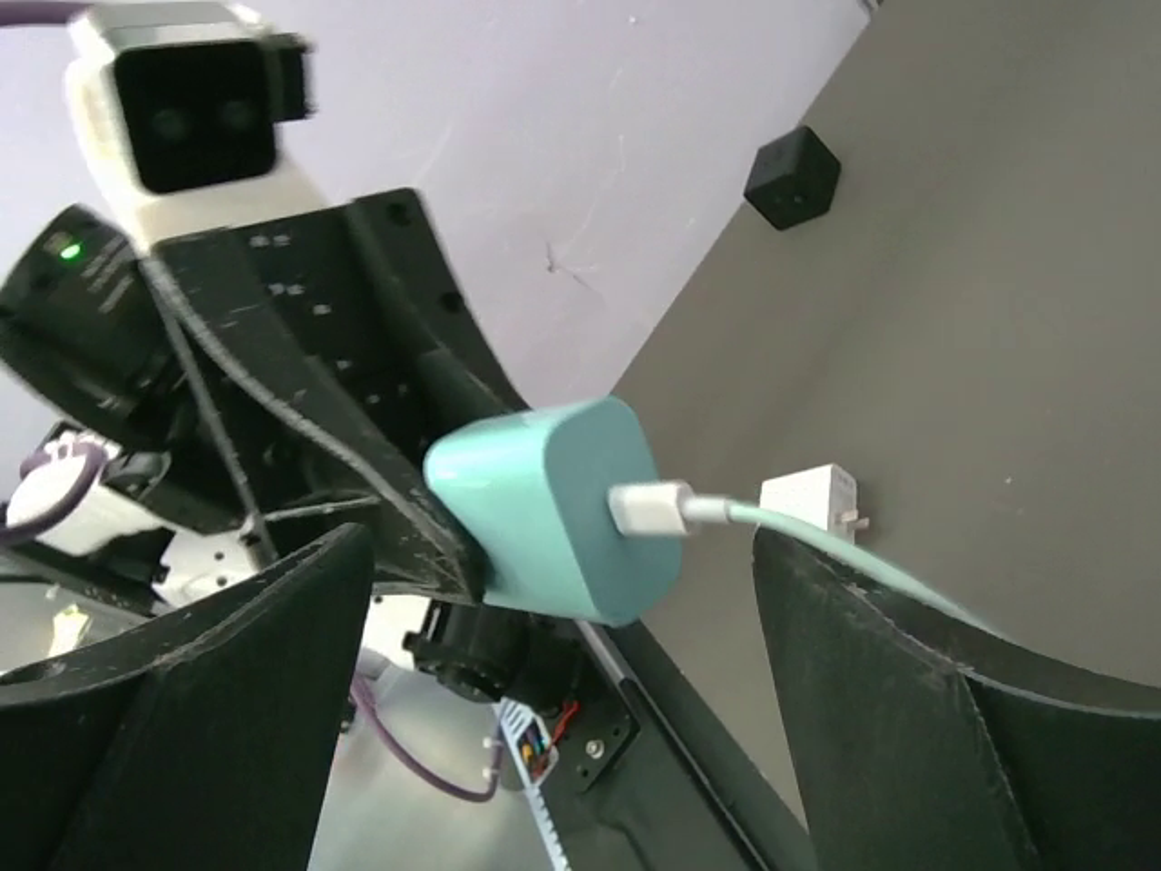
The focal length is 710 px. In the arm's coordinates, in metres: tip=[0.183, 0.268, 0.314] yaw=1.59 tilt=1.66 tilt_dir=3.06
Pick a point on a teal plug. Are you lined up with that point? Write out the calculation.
Teal plug: at (526, 479)
Where the gripper would land if lowered vertically: (562, 538)
Error right in the picture ≈ 0.011 m (measured in the arm's xy plane; from this camera angle, the point appears left of the landing spot)
Error up in the picture ≈ -0.004 m
Picture right, in the arm's axes = (cos(yaw), sin(yaw)) = (cos(1.59), sin(1.59)) = (-0.019, 1.000)
Picture up, in the arm's axes = (-sin(yaw), cos(yaw)) = (-1.000, -0.019)
Move = error right × picture right + error up × picture up = 0.011 × (-0.019, 1.000) + (-0.004) × (-1.000, -0.019) = (0.004, 0.011) m
Goal = tip + move = (0.183, 0.268) + (0.004, 0.011) = (0.187, 0.279) m
Length of the move = √(0.004² + 0.011²) = 0.012 m
Lined up (within 0.02 m)? 0.012 < 0.02, so yes
